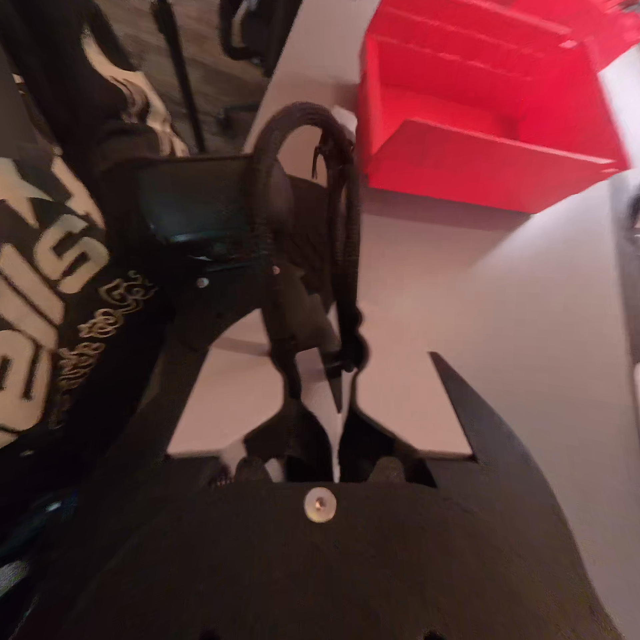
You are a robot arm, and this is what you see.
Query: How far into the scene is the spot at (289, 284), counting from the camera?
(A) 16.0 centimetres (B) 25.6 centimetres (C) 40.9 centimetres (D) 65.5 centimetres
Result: A
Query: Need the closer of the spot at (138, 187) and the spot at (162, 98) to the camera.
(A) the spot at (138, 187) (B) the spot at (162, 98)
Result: A
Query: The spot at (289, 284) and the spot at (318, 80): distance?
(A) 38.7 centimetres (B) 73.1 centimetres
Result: A
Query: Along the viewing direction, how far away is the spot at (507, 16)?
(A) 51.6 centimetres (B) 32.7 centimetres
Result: B
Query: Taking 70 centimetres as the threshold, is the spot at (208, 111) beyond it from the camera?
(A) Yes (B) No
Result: A
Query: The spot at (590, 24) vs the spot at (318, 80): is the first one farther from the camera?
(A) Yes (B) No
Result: A
